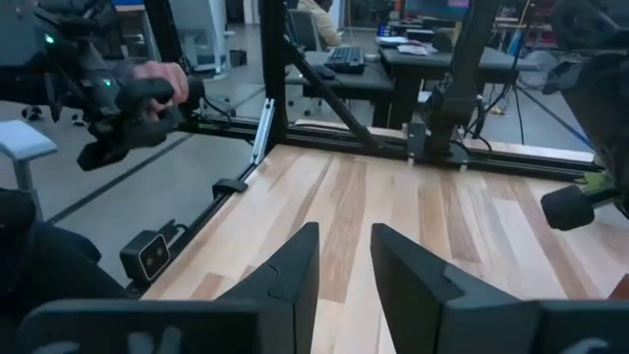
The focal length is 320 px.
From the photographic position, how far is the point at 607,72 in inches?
10.76

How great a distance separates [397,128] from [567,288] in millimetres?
789

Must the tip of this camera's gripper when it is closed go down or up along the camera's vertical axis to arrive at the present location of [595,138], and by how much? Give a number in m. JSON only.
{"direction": "up", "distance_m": 0.057}

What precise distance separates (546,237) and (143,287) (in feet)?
1.88

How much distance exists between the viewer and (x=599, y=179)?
1.538 feet

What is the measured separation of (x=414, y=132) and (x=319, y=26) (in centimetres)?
281.0

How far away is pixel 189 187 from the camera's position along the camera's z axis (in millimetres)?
2183

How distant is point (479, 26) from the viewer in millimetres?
524

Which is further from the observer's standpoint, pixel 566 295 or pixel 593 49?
pixel 566 295

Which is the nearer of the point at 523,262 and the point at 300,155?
the point at 523,262

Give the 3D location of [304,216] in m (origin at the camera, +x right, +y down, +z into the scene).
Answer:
(-0.018, 0.060, 0.514)

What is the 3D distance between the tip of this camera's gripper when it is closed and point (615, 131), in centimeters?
32.0

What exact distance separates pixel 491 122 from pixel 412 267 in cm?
383.0

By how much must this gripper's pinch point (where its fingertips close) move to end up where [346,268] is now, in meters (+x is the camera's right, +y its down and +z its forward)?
(0.030, 0.099, 0.309)

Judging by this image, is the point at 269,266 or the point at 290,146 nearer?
the point at 269,266

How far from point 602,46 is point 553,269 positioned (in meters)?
0.29

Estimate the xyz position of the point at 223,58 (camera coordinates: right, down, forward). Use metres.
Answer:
(-0.964, -1.266, 3.341)

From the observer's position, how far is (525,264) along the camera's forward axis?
1.429 ft

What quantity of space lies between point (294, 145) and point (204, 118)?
25.7cm

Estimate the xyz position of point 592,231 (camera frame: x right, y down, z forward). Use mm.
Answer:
(440, 83, 503)

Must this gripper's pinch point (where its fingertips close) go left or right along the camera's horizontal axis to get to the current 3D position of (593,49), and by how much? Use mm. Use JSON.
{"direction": "right", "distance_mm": 237}

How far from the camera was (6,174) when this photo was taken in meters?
2.23

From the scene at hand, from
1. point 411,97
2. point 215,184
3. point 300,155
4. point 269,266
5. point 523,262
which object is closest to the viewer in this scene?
point 269,266

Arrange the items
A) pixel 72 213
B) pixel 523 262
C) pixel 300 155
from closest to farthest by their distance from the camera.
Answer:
1. pixel 523 262
2. pixel 300 155
3. pixel 72 213

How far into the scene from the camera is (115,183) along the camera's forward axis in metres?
2.19

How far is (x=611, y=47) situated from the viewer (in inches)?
10.59

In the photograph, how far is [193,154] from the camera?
2621mm
